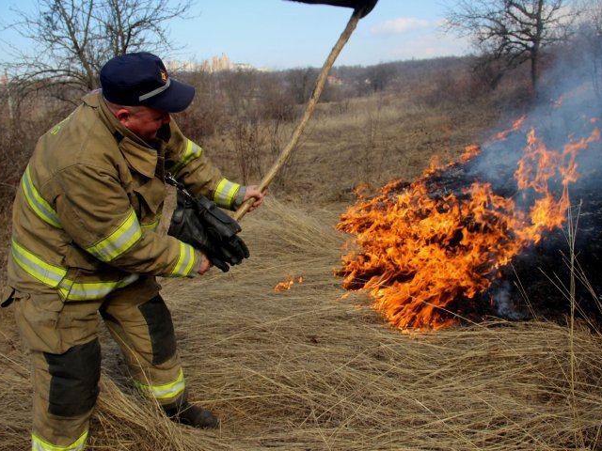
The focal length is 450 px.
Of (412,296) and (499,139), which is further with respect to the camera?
(499,139)

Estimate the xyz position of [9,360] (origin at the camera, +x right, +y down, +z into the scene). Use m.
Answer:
(-2.04, 0.94, 3.21)

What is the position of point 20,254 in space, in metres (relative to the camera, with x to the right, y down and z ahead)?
(-1.37, 0.14, 2.24)

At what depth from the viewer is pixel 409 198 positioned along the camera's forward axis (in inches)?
227

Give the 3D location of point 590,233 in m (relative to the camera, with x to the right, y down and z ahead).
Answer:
(2.56, 0.07, 3.91)

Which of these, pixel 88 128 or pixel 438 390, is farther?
pixel 438 390

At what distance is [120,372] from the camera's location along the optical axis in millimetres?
3428

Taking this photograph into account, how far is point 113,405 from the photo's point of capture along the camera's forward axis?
2.68 metres

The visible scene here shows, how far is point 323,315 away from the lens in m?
4.02

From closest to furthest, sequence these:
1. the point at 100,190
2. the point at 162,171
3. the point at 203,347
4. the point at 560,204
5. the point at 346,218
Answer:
the point at 100,190, the point at 162,171, the point at 203,347, the point at 560,204, the point at 346,218

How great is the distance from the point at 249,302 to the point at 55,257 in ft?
8.05

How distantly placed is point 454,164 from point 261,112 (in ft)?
17.9

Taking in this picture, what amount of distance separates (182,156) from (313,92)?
3.27 feet

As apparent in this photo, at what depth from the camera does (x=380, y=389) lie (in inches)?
116

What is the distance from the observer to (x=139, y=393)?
2.86 metres

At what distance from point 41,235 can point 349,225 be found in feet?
15.1

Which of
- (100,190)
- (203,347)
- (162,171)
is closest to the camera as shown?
(100,190)

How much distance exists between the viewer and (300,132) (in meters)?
3.04

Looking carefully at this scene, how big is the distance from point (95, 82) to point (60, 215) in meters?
8.48

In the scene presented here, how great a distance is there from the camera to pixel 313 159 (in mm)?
13291

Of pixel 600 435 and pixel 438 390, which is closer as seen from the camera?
pixel 600 435

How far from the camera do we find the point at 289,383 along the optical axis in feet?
10.2

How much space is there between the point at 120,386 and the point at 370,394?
1723 mm
